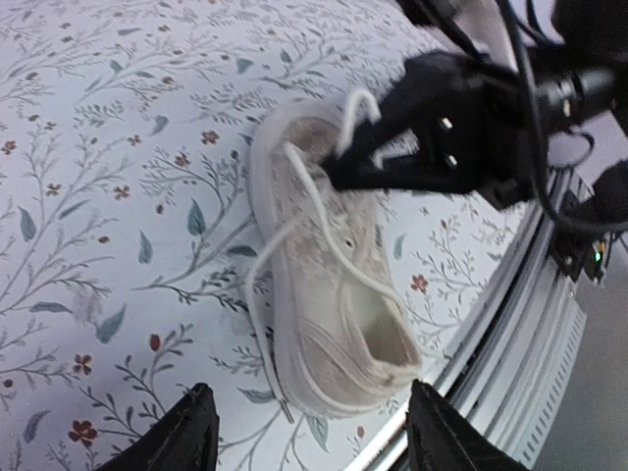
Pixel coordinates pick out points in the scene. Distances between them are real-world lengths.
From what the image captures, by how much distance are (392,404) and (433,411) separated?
0.574 feet

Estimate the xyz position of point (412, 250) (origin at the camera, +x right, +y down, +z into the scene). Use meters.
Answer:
(0.093, 0.018, 0.297)

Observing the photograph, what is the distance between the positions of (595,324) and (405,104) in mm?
459

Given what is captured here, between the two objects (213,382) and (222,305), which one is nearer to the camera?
(213,382)

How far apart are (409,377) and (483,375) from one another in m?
0.165

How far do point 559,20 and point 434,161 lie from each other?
4.58 inches

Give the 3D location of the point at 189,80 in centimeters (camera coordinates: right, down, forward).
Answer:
(-12.6, -15.6, 30.9)

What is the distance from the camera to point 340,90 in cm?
37.4

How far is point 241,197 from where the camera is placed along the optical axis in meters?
0.267

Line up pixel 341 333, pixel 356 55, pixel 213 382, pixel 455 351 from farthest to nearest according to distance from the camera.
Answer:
1. pixel 356 55
2. pixel 455 351
3. pixel 213 382
4. pixel 341 333

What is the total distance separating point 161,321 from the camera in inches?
8.04

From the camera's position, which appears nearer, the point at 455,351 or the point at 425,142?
the point at 425,142

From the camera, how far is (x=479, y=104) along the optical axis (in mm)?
136

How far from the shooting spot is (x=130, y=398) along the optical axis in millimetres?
174

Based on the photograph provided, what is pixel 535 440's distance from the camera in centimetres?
24.1

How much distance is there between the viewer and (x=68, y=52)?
279 mm

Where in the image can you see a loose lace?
(249,285)

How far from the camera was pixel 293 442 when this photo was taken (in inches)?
7.62
